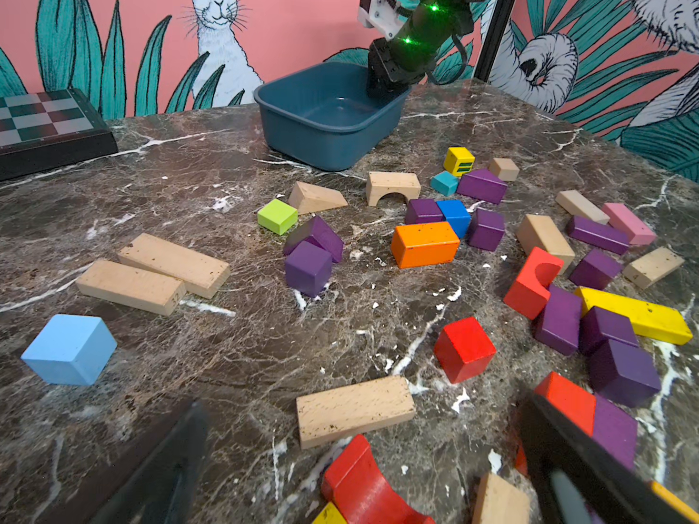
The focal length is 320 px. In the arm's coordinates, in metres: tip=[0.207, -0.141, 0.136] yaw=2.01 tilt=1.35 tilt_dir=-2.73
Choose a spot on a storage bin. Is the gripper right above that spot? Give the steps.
Storage bin: at (324, 145)
Where the gripper would land: (336, 506)
Offset right in the picture ≈ -0.036 m
Offset up in the picture ≈ 0.321 m
Picture right, in the arm's axes = (cos(yaw), sin(yaw)) = (cos(2.01), sin(2.01)) = (-0.425, 0.905)
Picture up, in the arm's axes = (-sin(yaw), cos(yaw)) = (-0.905, -0.425)
Move = offset right × picture right + offset up × picture up = -0.036 × (-0.425, 0.905) + 0.321 × (-0.905, -0.425) = (-0.275, -0.169) m
Target = tip + move = (0.207, -0.141) + (-0.275, -0.169) = (-0.068, -0.310) m
Length of the move = √((-0.275)² + (-0.169)²) = 0.323 m
Lined up (within 0.02 m)? 0.323 ≥ 0.02, so no
